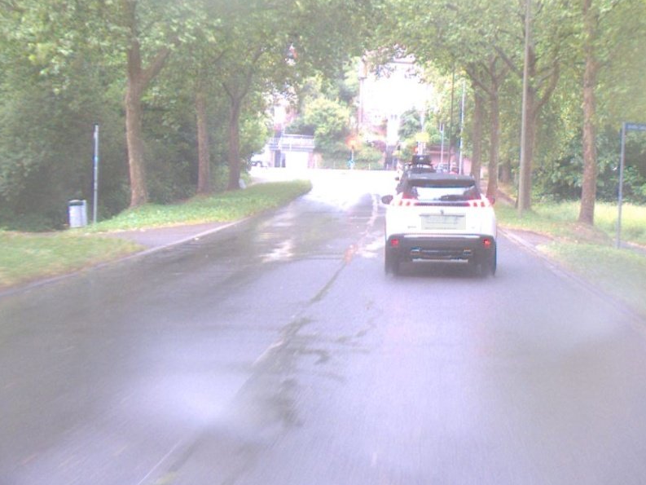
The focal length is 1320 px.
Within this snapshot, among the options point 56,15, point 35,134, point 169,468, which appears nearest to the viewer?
point 169,468

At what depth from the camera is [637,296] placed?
51.2 feet

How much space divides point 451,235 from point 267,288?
333cm

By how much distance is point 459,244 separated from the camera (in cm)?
1966

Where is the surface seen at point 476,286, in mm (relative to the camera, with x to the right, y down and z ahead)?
(2304, 634, 19645)

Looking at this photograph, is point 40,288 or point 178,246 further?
point 178,246

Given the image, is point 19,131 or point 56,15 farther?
point 19,131

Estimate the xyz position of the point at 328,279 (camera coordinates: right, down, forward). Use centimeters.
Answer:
(10, 49, 1905)

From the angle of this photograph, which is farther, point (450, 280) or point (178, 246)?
point (178, 246)

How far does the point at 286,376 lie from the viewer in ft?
33.2

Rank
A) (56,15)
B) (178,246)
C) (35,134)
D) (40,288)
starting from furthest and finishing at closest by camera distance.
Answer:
(35,134) → (56,15) → (178,246) → (40,288)

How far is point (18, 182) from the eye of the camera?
158 ft

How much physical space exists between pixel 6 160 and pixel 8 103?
2.35 metres

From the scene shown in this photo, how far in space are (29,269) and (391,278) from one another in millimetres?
4993

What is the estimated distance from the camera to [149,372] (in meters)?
10.3

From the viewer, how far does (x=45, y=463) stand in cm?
707

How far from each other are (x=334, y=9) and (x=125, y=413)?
3939 cm

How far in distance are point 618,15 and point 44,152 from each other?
21.1 metres

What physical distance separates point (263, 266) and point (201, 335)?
9.00 meters

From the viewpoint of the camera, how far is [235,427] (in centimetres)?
809

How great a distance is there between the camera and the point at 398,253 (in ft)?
64.9

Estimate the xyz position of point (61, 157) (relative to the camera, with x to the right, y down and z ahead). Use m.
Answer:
(-9.37, -2.94, 48.95)

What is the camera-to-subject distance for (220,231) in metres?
34.1
